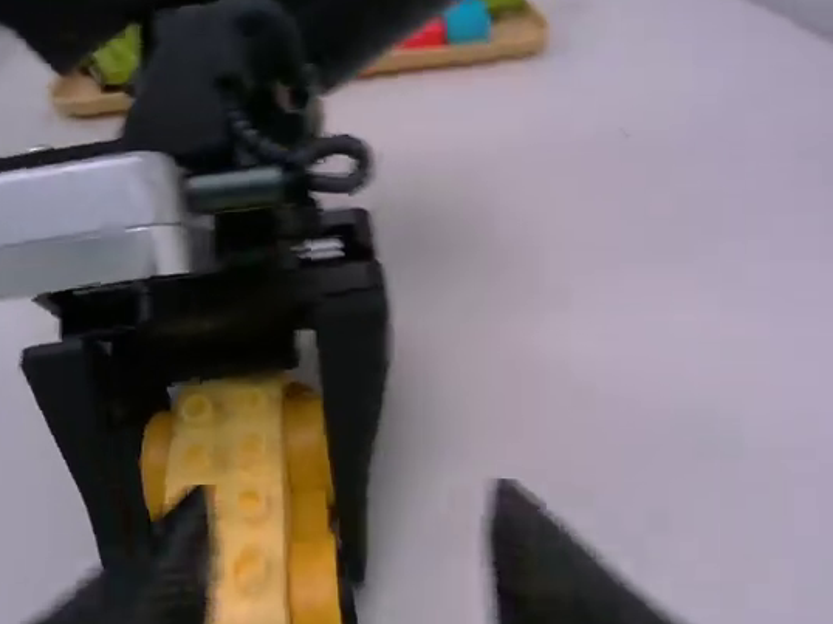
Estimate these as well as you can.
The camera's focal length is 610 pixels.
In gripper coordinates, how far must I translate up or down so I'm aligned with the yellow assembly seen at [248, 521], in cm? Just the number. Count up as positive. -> -4.5
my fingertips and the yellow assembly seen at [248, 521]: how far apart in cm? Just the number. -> 6.7
